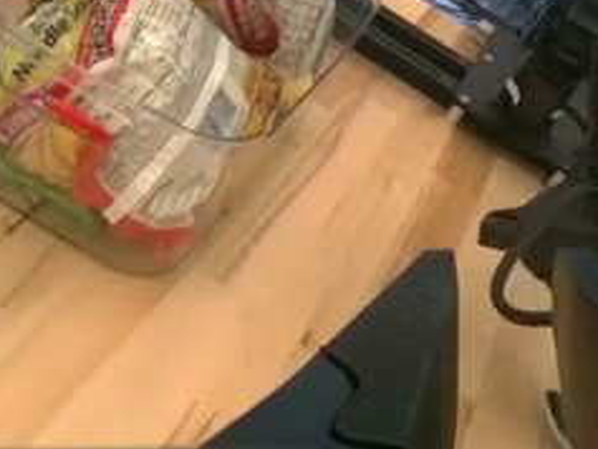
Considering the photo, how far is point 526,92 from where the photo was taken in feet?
2.230

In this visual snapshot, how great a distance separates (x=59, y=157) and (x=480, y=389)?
0.869 ft

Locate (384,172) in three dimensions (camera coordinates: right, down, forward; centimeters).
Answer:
(6.5, -3.8, 60.1)

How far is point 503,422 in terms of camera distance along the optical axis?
1.546ft

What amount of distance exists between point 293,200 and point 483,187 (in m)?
0.183

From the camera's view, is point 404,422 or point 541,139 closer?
point 404,422

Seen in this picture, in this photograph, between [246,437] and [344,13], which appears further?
[344,13]

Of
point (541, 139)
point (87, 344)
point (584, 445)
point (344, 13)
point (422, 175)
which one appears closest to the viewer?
point (584, 445)

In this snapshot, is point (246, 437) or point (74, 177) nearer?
point (246, 437)

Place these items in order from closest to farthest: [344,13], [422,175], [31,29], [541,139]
[31,29] < [344,13] < [422,175] < [541,139]

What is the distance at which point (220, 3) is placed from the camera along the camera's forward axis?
0.459 meters

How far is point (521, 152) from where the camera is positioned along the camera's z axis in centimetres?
69.1

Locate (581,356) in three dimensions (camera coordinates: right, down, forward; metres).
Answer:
(0.031, 0.015, 0.089)

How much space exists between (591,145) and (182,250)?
229 mm

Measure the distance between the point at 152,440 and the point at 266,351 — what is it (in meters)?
0.080

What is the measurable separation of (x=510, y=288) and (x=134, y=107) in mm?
291

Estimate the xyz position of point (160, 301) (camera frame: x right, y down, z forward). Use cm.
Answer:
(-6.7, 3.8, 43.8)

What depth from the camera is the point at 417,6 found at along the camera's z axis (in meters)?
0.831

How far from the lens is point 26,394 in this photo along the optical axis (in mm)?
377

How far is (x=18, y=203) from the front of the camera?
441mm

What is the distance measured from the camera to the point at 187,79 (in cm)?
41.4

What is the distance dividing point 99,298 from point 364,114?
11.52 inches

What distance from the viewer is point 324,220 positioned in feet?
1.759
